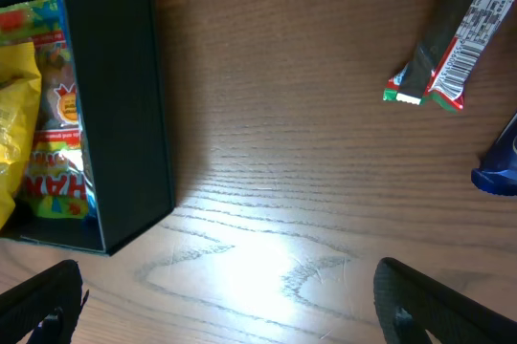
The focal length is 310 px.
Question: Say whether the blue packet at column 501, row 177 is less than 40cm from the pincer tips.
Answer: yes

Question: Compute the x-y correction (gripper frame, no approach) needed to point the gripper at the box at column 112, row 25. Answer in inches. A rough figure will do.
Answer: 3in left, 3in up

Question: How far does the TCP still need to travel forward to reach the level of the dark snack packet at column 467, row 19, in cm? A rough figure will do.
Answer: 9cm

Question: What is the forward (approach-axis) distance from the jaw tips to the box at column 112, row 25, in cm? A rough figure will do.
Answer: 13cm

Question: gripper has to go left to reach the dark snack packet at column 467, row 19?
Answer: no

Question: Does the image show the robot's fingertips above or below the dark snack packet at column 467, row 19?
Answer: below

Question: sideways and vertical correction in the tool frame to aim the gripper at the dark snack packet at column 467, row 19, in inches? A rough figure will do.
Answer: 4in right, 3in up

